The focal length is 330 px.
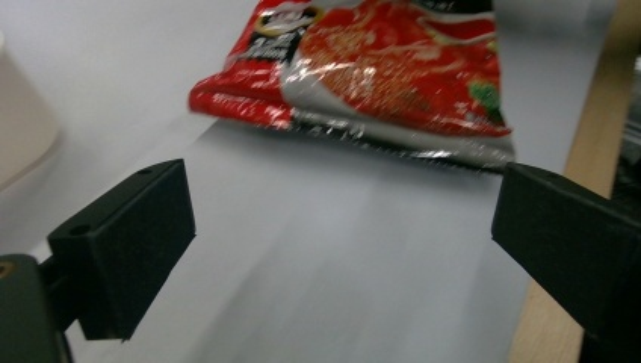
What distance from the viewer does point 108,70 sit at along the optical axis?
0.648 feet

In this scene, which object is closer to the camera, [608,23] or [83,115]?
[83,115]

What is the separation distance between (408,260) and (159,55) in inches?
7.60

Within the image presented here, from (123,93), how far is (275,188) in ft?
0.364

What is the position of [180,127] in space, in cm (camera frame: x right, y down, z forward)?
(-7.5, -2.9, 17.6)

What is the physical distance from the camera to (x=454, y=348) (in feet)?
0.404

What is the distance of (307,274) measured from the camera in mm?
136

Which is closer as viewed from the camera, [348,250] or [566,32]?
[348,250]

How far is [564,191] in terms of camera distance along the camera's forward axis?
2.86 inches

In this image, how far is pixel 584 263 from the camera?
0.226ft

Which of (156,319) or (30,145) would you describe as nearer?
(156,319)

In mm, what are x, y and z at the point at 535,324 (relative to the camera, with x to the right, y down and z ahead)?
(86, 57, 129)

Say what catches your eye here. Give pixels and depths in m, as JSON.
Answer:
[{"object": "packet", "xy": [378, 68], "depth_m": 0.153}]

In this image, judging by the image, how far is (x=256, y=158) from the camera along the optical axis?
0.167m

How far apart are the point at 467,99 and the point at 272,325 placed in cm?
12.9

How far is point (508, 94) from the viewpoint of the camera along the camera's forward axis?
20.4 cm

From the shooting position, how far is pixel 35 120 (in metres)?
0.146

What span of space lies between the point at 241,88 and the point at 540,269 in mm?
134
